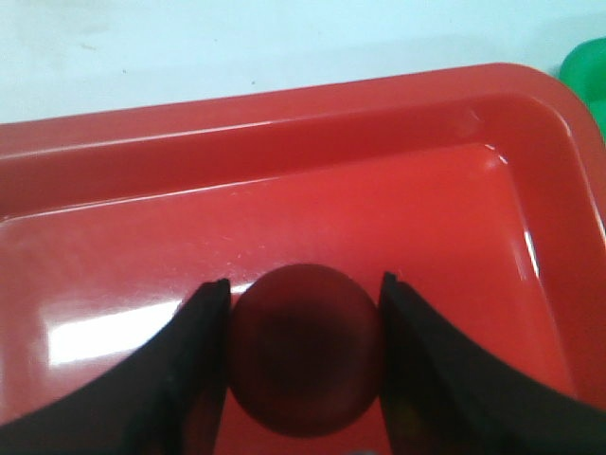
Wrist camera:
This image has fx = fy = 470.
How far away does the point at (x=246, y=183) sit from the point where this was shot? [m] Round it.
0.18
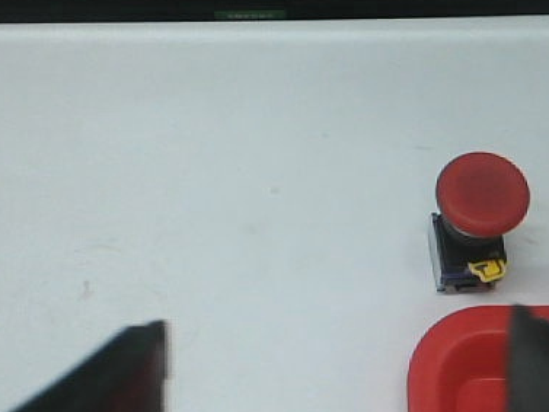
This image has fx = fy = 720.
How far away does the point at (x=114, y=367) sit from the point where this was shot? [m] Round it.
0.10
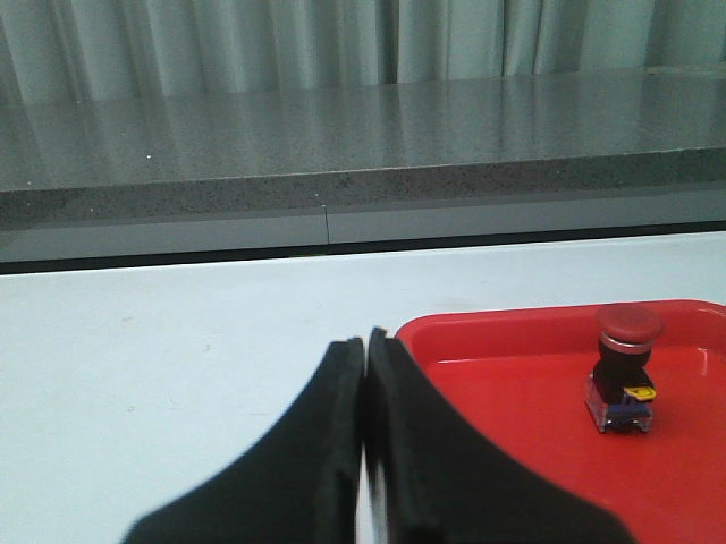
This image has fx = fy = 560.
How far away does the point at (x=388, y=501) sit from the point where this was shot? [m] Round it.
0.08
